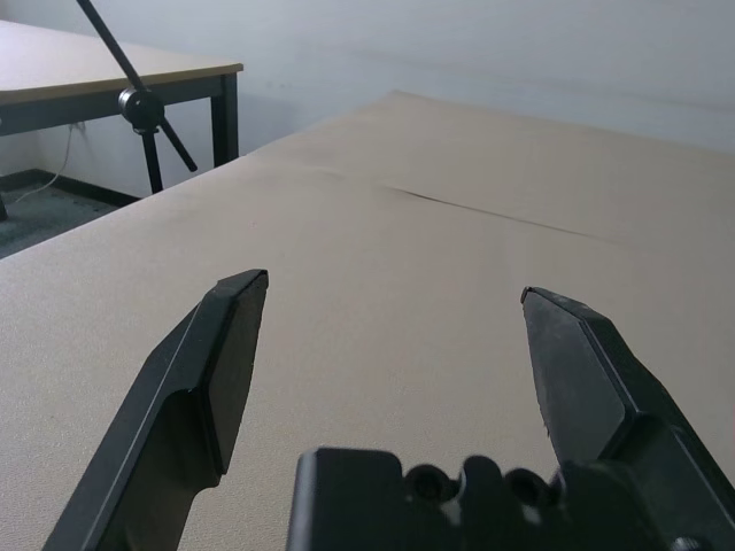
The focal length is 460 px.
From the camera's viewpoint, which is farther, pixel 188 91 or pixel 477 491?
pixel 188 91

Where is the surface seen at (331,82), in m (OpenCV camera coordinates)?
(-0.109, -0.613, 1.416)

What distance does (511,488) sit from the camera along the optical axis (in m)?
0.062

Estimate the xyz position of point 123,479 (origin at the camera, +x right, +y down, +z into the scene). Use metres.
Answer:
(-0.034, 0.029, 0.063)

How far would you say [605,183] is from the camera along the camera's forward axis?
1.749ft

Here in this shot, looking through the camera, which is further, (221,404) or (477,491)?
(221,404)

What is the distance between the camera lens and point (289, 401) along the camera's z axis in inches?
8.45

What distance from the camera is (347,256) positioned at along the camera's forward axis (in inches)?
13.22

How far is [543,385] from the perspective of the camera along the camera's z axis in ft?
0.344

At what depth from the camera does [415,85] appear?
4.195ft

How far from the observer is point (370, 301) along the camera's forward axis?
28.9 cm

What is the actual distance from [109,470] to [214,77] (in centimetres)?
117.1

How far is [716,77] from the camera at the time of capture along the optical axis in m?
0.929

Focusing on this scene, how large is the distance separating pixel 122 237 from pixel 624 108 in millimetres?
1099

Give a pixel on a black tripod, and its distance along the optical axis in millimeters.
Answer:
(139, 96), 658 millimeters

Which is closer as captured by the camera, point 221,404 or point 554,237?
point 221,404

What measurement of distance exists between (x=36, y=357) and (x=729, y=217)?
60.5 centimetres

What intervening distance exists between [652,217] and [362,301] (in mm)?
345
